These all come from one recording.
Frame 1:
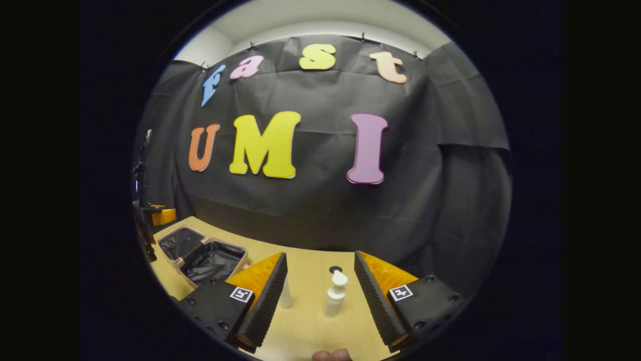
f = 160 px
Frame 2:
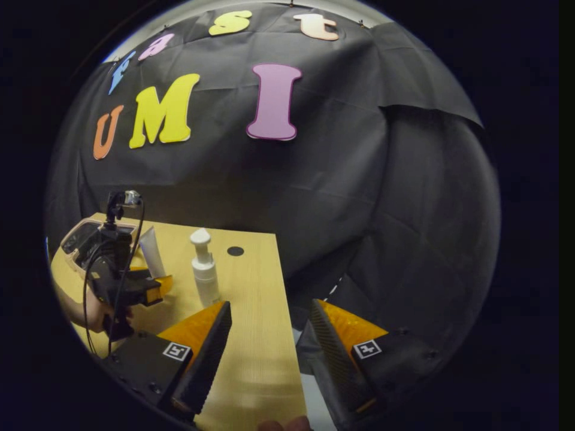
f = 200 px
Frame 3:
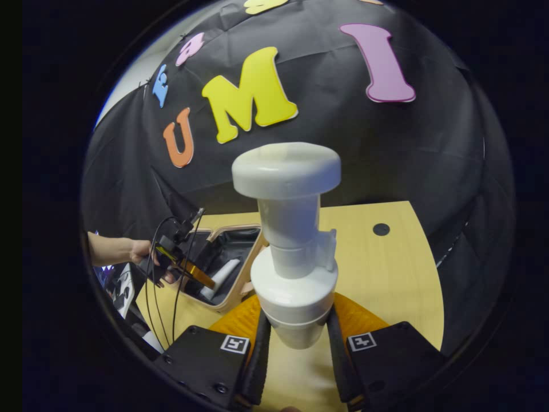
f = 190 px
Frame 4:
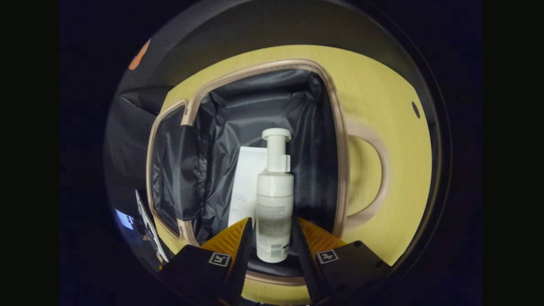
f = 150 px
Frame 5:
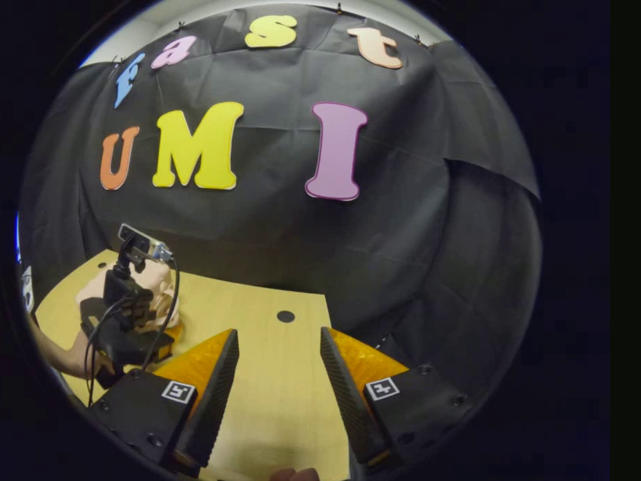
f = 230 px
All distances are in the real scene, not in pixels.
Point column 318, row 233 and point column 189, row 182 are 45.5 cm apart.
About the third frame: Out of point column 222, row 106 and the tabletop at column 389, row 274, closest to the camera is the tabletop at column 389, row 274.
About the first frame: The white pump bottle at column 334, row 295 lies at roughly 32.4 cm from the camera.
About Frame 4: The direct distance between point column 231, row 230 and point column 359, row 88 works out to 30.0 cm.
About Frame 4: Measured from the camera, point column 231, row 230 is 10.6 cm away.
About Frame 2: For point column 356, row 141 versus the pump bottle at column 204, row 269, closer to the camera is the pump bottle at column 204, row 269.
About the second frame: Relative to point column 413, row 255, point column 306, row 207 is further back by 17.5 cm.
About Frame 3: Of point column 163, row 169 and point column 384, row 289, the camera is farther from point column 163, row 169.
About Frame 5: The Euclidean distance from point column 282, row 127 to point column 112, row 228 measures 78.7 cm.
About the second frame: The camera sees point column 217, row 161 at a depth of 63.2 cm.
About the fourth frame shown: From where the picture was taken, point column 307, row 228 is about 11.1 cm away.
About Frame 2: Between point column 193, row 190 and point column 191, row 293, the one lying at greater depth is point column 193, row 190.
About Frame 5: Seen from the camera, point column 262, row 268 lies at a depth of 74.4 cm.
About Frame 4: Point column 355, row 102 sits 20.1 cm from the camera.
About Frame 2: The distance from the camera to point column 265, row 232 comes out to 77.2 cm.
